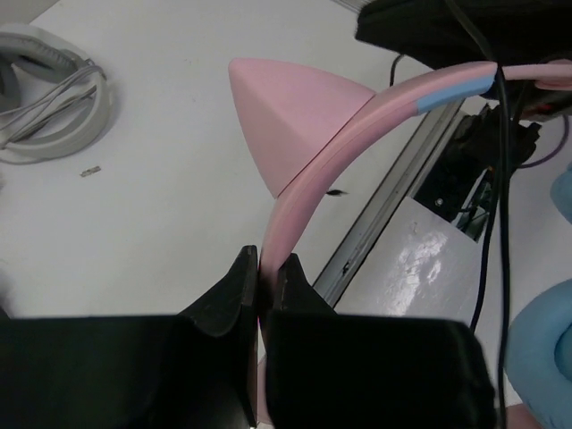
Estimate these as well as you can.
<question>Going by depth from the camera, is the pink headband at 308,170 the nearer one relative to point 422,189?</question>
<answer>yes</answer>
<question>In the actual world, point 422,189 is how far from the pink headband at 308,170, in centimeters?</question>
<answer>49.5 cm</answer>
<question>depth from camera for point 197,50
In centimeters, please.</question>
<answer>64.0 cm</answer>
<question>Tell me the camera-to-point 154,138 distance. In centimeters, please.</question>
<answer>57.4 cm</answer>
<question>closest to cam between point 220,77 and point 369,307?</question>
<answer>point 369,307</answer>
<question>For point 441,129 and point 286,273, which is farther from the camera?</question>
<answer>point 441,129</answer>
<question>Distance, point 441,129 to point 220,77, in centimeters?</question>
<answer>39.8 cm</answer>
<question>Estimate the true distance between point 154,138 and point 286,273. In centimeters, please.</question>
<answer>52.8 cm</answer>
